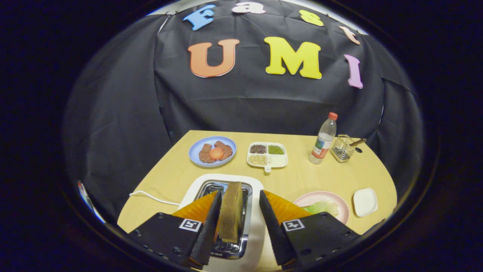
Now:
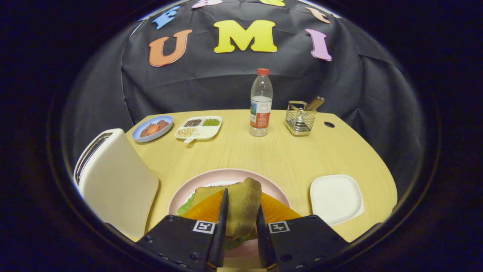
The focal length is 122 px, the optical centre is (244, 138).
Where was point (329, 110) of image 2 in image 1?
[356, 133]
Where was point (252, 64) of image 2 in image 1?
[300, 90]
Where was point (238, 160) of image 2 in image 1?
[311, 185]
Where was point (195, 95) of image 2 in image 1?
[245, 114]
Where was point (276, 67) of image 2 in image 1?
[321, 95]
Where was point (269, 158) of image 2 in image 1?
[329, 181]
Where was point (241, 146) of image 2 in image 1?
[309, 173]
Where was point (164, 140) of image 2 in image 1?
[234, 166]
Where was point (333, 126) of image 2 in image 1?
[361, 151]
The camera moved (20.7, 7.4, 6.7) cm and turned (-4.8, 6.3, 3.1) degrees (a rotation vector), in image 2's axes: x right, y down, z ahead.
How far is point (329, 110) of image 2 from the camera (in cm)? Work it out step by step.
In image 1: (356, 133)
Lens distortion: too large to triangulate
Depth by eye ≈ 71.9 cm
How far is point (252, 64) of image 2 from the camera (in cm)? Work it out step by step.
In image 1: (300, 90)
Lens distortion: too large to triangulate
Depth by eye ≈ 56.3 cm
